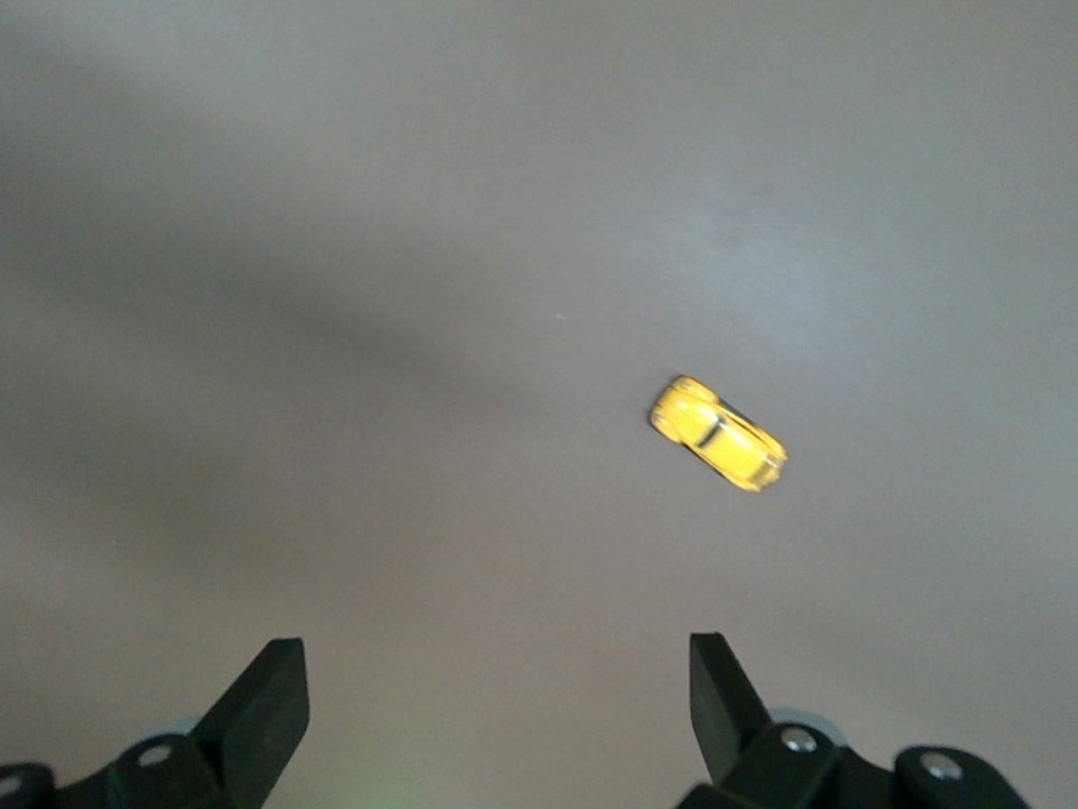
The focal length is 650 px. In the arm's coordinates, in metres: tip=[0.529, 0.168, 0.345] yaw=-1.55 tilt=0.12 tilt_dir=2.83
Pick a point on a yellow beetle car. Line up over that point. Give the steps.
Yellow beetle car: at (720, 435)
Where the gripper would land: (543, 379)
Gap right in the image: about 0.130 m
Gap up in the image: about -0.036 m
Image right, in the arm's axes = (cos(yaw), sin(yaw)) = (cos(-1.55), sin(-1.55)) = (0.021, -1.000)
Image up, in the arm's axes = (-sin(yaw), cos(yaw)) = (1.000, 0.021)
Move = gap right * image right + gap up * image up = 0.130 * (0.021, -1.000) + (-0.036) * (1.000, 0.021) = (-0.033, -0.131) m
New position = tip + move = (0.529, 0.168) + (-0.033, -0.131) = (0.496, 0.037) m
Length of the move = sqrt((-0.033)^2 + (-0.131)^2) = 0.135 m
Lined up before moving (within 0.02 m)? 0.135 >= 0.02, so no
